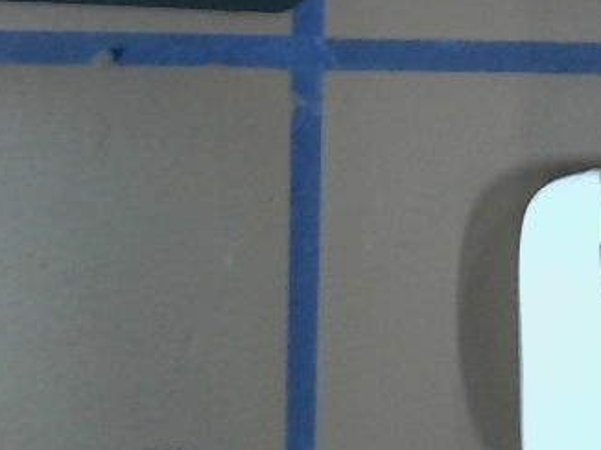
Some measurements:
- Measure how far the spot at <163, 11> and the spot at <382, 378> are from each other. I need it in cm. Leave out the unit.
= 14
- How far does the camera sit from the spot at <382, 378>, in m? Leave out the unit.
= 0.29
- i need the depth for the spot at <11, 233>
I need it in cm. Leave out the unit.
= 28
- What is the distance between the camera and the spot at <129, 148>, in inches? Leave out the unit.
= 11
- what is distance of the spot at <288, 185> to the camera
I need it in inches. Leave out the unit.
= 11
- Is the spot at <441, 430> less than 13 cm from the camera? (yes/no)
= No.
